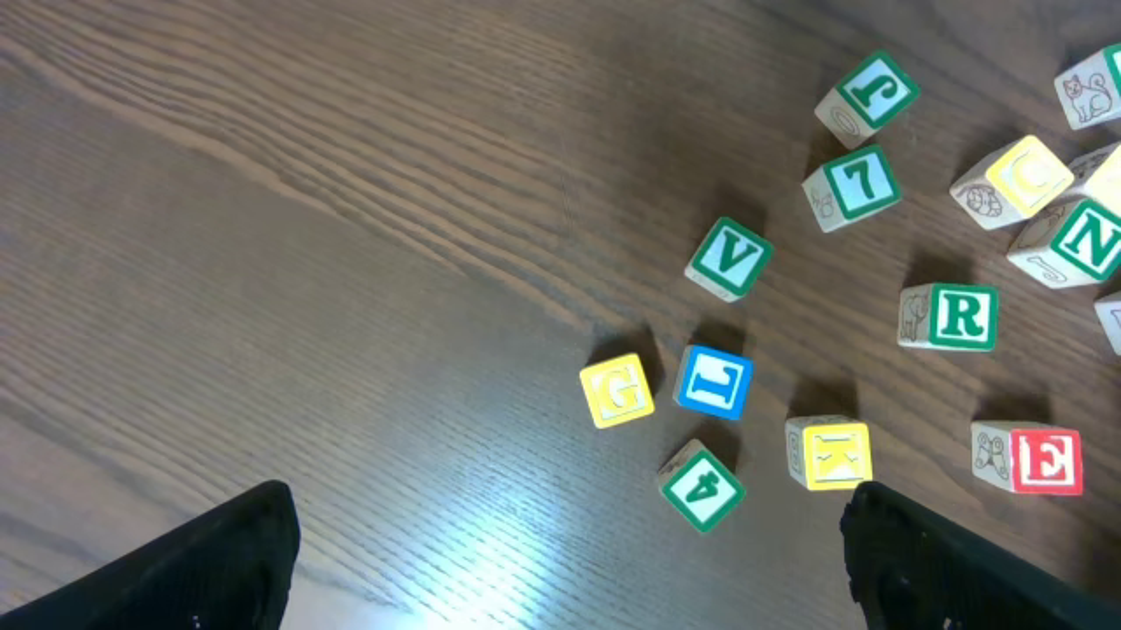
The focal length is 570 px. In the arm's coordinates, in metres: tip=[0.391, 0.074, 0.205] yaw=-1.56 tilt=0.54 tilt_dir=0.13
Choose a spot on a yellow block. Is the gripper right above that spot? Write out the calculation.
Yellow block: at (613, 378)
Spot straight below the gripper: (588, 414)
Error right in the image ≈ 0.013 m
Error up in the image ≈ 0.018 m
Image right, in the arm's axes = (cos(yaw), sin(yaw)) = (cos(-1.56), sin(-1.56)) = (0.011, -1.000)
Image up, in the arm's axes = (-sin(yaw), cos(yaw)) = (1.000, 0.011)
Move = error right × image right + error up × image up = 0.013 × (0.011, -1.000) + 0.018 × (1.000, 0.011) = (0.018, -0.013) m
Target = tip + move = (0.391, 0.074) + (0.018, -0.013) = (0.409, 0.061) m
Length of the move = √(0.018² + (-0.013)²) = 0.022 m
Lined up (within 0.02 m)? 0.022 ≥ 0.02, so no
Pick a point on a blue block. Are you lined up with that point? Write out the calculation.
Blue block: at (713, 378)
Spot straight below the gripper: (588, 414)
Error right in the image ≈ 0.060 m
Error up in the image ≈ 0.018 m
Image right, in the arm's axes = (cos(yaw), sin(yaw)) = (cos(-1.56), sin(-1.56)) = (0.011, -1.000)
Image up, in the arm's axes = (-sin(yaw), cos(yaw)) = (1.000, 0.011)
Move = error right × image right + error up × image up = 0.060 × (0.011, -1.000) + 0.018 × (1.000, 0.011) = (0.019, -0.060) m
Target = tip + move = (0.391, 0.074) + (0.019, -0.060) = (0.410, 0.014) m
Length of the move = √(0.019² + (-0.060)²) = 0.063 m
Lined up (within 0.02 m)? 0.063 ≥ 0.02, so no
